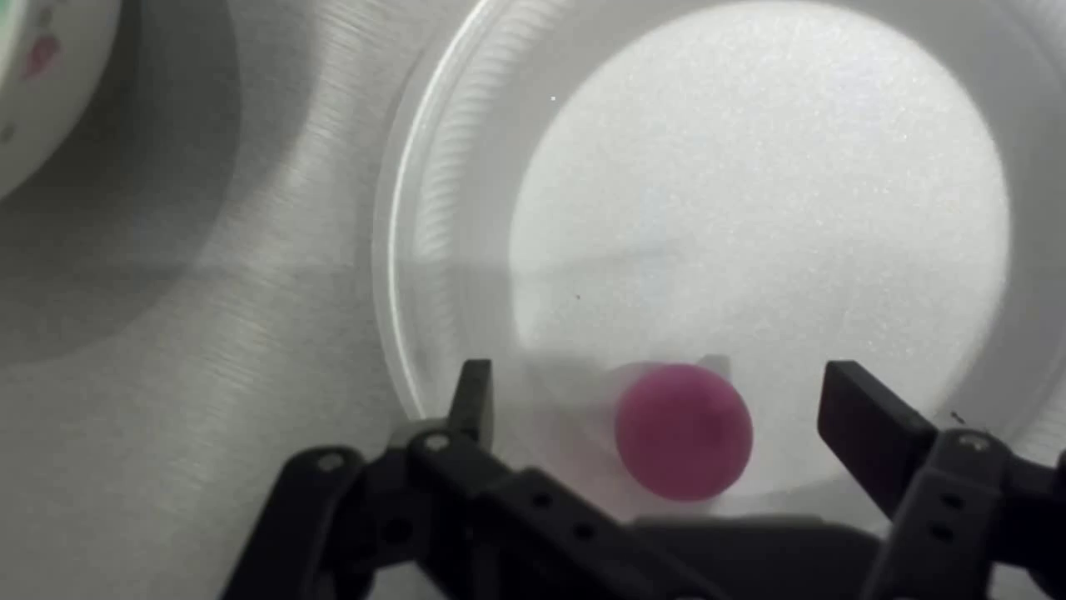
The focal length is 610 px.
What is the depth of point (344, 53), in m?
0.19
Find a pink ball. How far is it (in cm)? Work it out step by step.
Position in the image: (684, 434)
Endpoints: (675, 363), (690, 502)
Apparent span = √((690 − 675)² + (502 − 363)²) = 140 px
Actual span ≈ 4.4 cm
Distance = focal length × actual span / apparent span = 610 × 4.4 / 140 = 19.2 cm
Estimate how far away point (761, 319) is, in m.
0.20
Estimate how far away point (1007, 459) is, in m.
0.11
